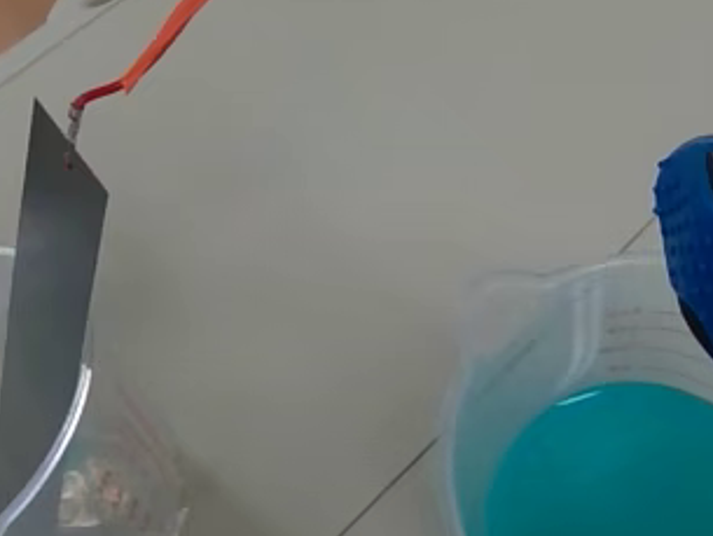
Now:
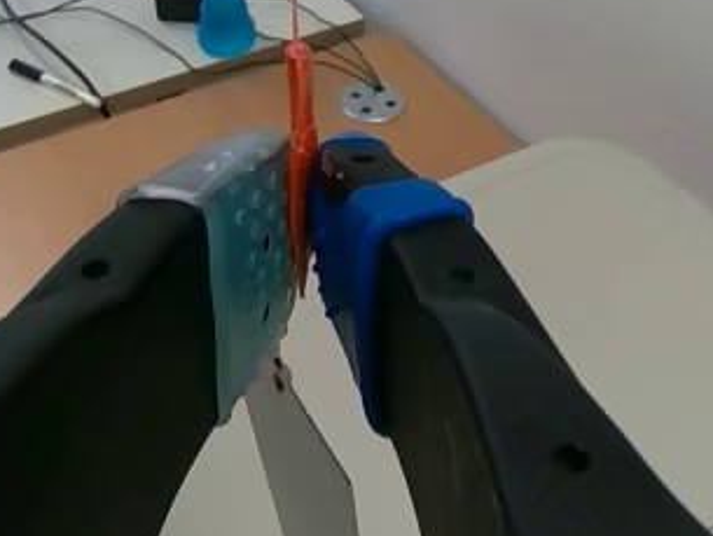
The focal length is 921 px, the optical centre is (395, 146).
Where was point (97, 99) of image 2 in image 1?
out of view
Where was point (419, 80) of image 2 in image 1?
out of view
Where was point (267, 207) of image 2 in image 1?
on the gripper
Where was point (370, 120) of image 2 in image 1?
out of view
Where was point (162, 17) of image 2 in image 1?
out of view
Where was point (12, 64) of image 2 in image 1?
out of view
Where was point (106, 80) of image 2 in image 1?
out of view
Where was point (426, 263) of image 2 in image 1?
on the gripper
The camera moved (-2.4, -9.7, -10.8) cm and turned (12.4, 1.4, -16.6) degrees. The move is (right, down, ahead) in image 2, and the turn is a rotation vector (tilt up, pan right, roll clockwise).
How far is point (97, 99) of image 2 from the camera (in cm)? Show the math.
Match in image 1: out of view, so can't triangulate
Depth by eye ≈ 100.8 cm
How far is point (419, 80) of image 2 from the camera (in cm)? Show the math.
Match in image 1: out of view, so can't triangulate
Depth by eye ≈ 106.8 cm
